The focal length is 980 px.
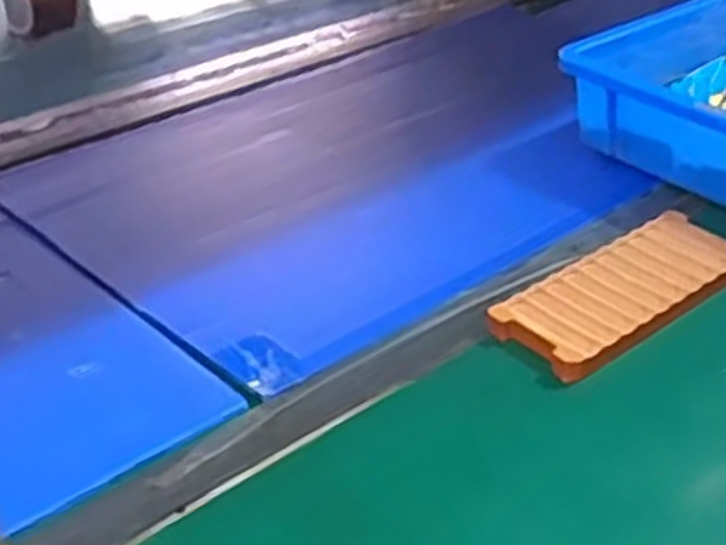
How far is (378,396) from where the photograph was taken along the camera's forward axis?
55.7 centimetres

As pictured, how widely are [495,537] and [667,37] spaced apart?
24.73 inches

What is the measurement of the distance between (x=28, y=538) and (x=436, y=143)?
0.464 meters

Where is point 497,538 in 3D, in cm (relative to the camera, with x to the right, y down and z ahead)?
(6.5, 13.0, 46.3)

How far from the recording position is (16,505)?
520mm

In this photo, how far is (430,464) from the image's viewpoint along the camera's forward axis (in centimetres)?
51.3

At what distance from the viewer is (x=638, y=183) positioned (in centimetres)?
73.6

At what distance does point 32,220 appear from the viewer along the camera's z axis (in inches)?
30.05

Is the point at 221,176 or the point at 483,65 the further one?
the point at 483,65

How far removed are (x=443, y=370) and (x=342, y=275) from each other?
13.1 cm

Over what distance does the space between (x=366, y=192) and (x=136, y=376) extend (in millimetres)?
258

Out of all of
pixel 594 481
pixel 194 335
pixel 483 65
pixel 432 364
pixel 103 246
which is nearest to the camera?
pixel 594 481

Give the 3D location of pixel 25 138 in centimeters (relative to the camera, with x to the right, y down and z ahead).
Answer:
(-27.6, -10.9, 90.9)

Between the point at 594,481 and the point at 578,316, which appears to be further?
the point at 578,316

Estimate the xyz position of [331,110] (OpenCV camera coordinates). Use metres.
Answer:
(-0.022, -0.138, 0.883)

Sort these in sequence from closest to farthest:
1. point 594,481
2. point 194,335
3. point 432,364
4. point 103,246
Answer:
point 594,481
point 432,364
point 194,335
point 103,246

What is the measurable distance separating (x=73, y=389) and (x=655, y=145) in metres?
0.433

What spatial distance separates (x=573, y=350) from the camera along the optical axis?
21.45 inches

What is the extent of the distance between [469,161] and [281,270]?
203 mm

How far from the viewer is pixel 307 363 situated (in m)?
0.592

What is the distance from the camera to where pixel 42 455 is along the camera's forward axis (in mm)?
551

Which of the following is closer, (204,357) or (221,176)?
(204,357)

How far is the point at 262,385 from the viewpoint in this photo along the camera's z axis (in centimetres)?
57.2
